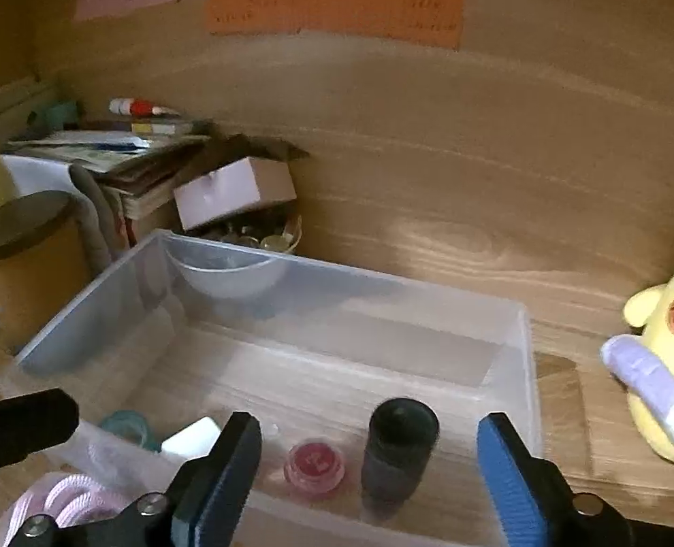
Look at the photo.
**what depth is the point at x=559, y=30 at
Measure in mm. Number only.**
226

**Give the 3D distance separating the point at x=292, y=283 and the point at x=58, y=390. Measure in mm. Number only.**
177

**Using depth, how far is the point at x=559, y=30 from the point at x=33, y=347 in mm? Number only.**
376

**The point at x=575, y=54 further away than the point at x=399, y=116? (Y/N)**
N

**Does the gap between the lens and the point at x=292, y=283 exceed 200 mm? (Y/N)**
Y

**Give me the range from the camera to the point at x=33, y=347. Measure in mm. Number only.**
179

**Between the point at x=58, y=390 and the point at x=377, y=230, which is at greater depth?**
point at x=377, y=230

